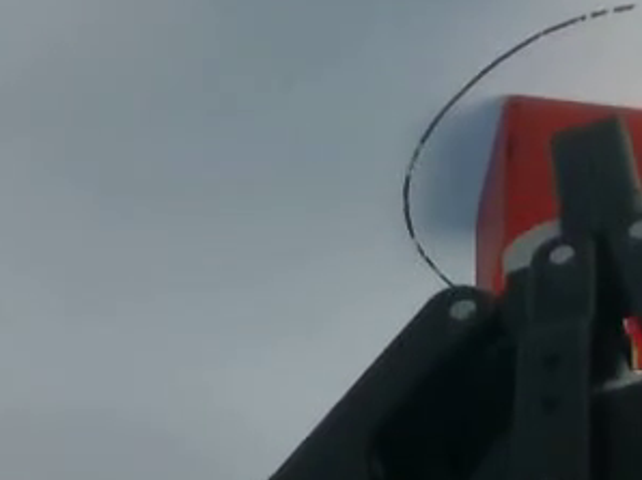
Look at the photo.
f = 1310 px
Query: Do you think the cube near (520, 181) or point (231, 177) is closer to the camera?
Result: The cube near (520, 181)
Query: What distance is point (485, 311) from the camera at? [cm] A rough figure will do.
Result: Roughly 18 centimeters
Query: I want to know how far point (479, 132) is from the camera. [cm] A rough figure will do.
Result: Roughly 35 centimeters
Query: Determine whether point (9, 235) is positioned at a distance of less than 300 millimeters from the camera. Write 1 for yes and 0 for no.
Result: 0
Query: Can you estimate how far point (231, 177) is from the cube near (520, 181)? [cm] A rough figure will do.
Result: Roughly 9 centimeters
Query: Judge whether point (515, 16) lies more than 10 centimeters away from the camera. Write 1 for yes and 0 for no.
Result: 1
